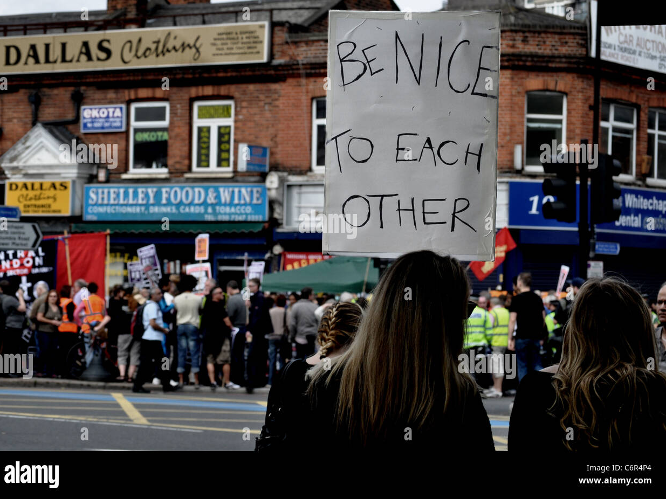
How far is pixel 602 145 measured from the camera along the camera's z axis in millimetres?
22383

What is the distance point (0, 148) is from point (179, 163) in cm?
534

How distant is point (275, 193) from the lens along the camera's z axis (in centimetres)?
2212

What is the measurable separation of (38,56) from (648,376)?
2388 cm

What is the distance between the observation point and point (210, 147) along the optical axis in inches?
907

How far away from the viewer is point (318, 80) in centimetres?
2233

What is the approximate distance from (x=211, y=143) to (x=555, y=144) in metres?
8.57

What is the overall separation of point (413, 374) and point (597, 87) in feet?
48.0

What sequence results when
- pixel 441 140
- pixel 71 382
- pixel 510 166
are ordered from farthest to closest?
pixel 510 166 → pixel 71 382 → pixel 441 140

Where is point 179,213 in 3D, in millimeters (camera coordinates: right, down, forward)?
(-3908, -915, 22822)

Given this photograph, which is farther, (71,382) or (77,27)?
(77,27)

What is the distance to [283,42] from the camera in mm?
22587

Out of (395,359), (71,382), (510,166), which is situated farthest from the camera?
(510,166)

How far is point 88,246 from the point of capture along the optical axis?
64.1ft

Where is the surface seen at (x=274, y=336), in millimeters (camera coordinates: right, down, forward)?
(-1002, 1499, 15401)

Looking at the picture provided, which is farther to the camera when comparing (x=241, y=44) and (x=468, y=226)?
(x=241, y=44)

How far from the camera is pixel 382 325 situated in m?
2.47

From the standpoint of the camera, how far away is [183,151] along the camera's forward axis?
22978 millimetres

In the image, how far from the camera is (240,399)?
14359 millimetres

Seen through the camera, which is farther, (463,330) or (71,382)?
(71,382)

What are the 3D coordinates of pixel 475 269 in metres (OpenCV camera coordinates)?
(3.03, 0.42, 19.00)

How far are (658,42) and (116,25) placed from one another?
14283 millimetres

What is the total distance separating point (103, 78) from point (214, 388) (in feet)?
37.6
